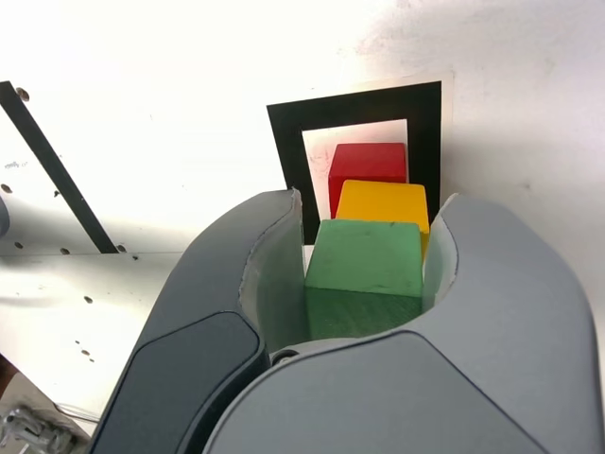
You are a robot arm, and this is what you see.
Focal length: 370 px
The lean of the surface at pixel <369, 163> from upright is 1°.
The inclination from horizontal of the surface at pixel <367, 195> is 86°.
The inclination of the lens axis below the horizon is 51°.
